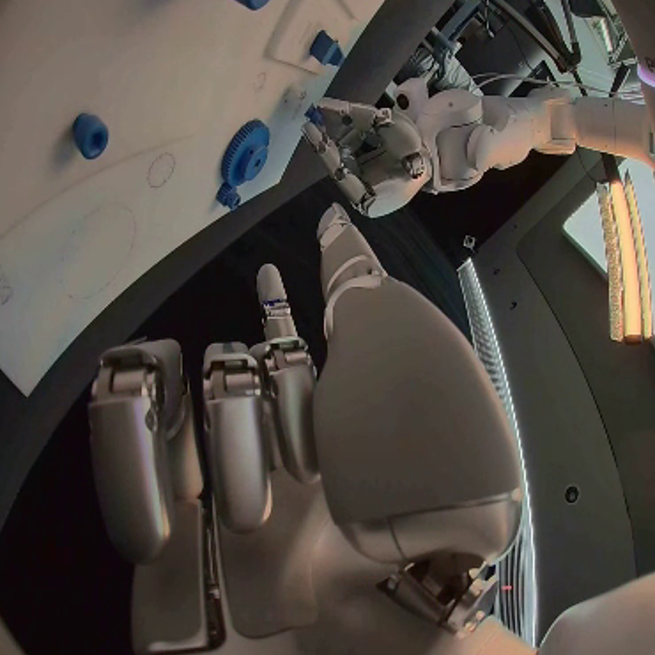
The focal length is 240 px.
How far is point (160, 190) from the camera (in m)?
0.14
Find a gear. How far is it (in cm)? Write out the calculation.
Location: (245, 154)
Edge pixels: (230, 187), (262, 122)
Apparent size = √((262 - 230)² + (187 - 122)²) = 72 px
True size ≈ 6.0 cm
Distance = focal length × true size / apparent size = 240 × 6.0 / 72 = 20.0 cm
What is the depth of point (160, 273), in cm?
22.4
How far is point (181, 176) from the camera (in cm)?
15.2
